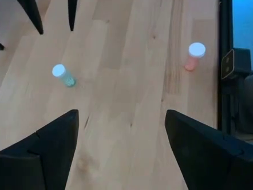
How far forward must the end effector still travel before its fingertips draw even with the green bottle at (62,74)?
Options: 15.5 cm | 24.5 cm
24.5 cm
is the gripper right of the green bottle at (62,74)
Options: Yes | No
Yes
